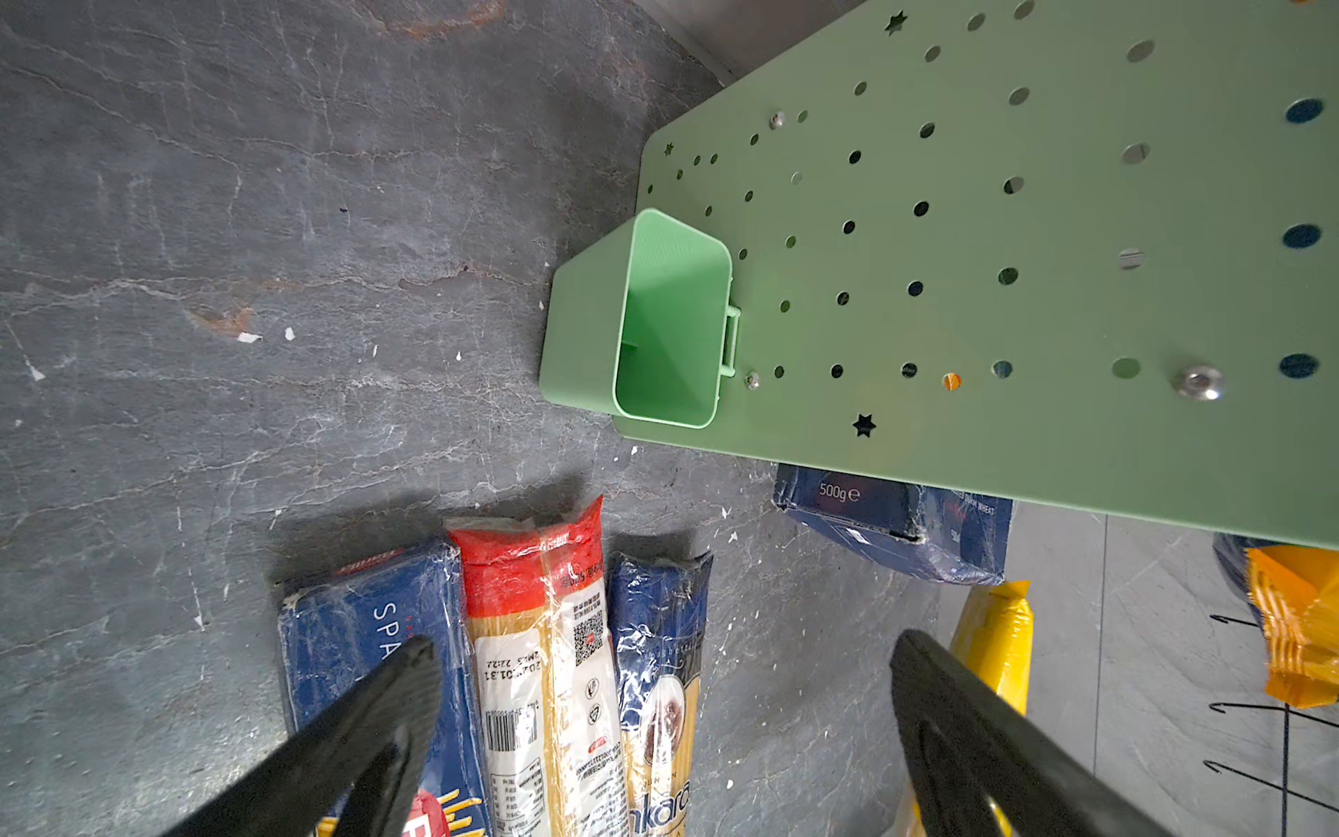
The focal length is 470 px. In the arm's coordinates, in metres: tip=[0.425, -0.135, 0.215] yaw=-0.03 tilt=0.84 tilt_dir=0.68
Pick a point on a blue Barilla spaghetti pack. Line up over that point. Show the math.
Blue Barilla spaghetti pack: pixel (392, 597)
Going straight down, the gripper lands at: (418, 514)
Error right in the image: about -0.018 m
Error up in the image: about -0.028 m
Image right, in the arm's axes = (cos(yaw), sin(yaw)) = (cos(-0.03), sin(-0.03)) = (1.000, -0.030)
Image up, in the arm's axes = (-sin(yaw), cos(yaw)) = (0.030, 1.000)
Move = error right * image right + error up * image up = -0.018 * (1.000, -0.030) + (-0.028) * (0.030, 1.000) = (-0.019, -0.027) m
New position = tip + move = (0.425, -0.135) + (-0.019, -0.027) = (0.406, -0.162) m
Distance to move = sqrt((-0.019)^2 + (-0.027)^2) = 0.033 m
Lined up before the move (within 0.02 m)? 0.033 >= 0.02, so no
